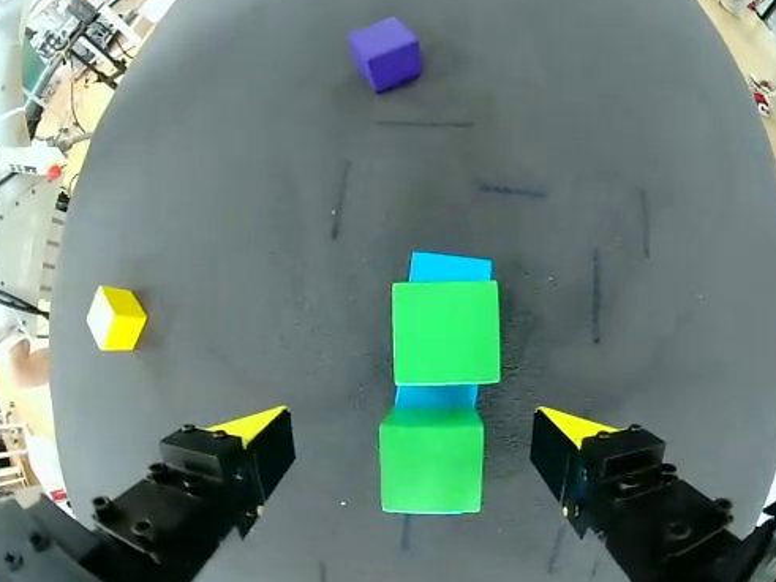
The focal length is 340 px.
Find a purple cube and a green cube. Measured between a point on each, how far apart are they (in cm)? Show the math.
Purple cube: at (384, 46), depth ~ 13.8 cm
Green cube: at (448, 337), depth ~ 9.3 cm
Gap across the image ~ 14.4 cm
Depth gap = 13.8 - 9.3 = 4.5 cm
Total distance = sqrt(gap across the image**2 + depth gap**2) = sqrt(14.4**2 + 4.5**2) = 15.1 cm
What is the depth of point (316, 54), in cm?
17.4
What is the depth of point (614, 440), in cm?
7.3
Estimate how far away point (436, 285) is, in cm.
9.4
